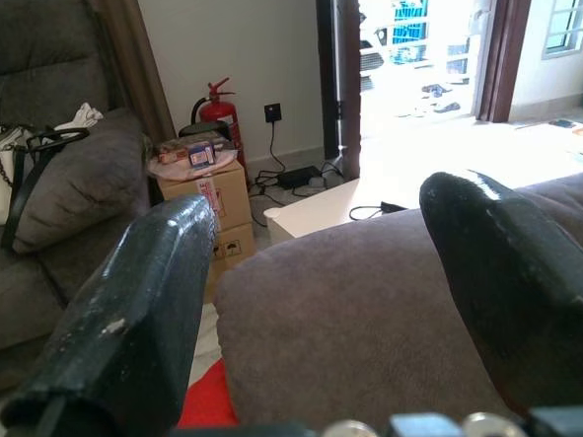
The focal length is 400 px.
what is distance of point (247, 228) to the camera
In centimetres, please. 115.0 cm
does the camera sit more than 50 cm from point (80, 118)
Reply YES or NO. YES
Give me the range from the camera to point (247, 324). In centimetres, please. 40.3 cm
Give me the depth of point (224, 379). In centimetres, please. 46.8 cm
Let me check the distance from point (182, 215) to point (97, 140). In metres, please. 0.973 m
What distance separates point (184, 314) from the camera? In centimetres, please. 7.2 cm
